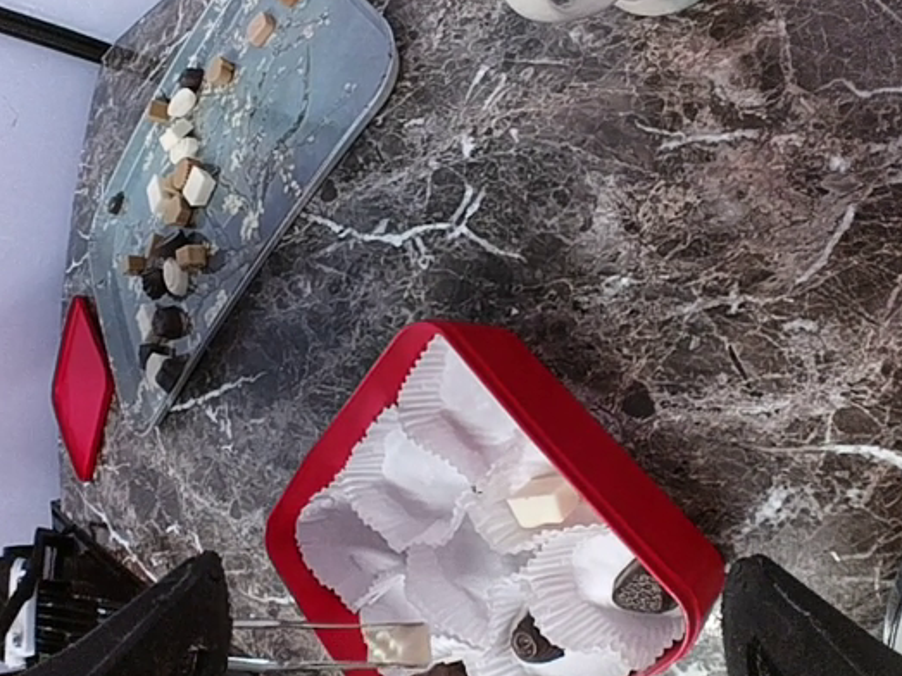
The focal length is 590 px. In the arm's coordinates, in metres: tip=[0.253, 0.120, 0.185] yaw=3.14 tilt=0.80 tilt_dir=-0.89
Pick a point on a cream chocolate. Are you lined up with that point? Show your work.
Cream chocolate: pixel (540, 499)
Going straight down, the gripper lands at: (696, 464)
Error right in the picture ≈ -0.065 m
Error up in the picture ≈ -0.015 m
Picture right, in the arm's axes = (cos(yaw), sin(yaw)) = (cos(3.14), sin(3.14)) = (-1.000, 0.002)
Picture up, in the arm's axes = (-sin(yaw), cos(yaw)) = (-0.002, -1.000)
Move = error right × picture right + error up × picture up = -0.065 × (-1.000, 0.002) + (-0.015) × (-0.002, -1.000) = (0.065, 0.015) m
Target = tip + move = (0.253, 0.120) + (0.065, 0.015) = (0.318, 0.135) m
Distance to move = √(0.065² + 0.015²) = 0.067 m
Lined up (within 0.02 m)? 0.067 ≥ 0.02, so no
